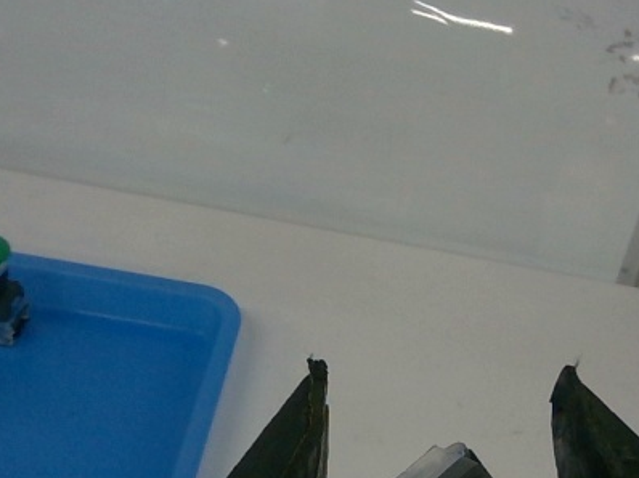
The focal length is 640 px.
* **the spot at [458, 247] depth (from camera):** 65.0 cm
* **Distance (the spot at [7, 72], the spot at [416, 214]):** 41.5 cm
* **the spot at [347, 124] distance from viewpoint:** 62.4 cm
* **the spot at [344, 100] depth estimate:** 61.6 cm
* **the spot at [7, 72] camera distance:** 64.1 cm
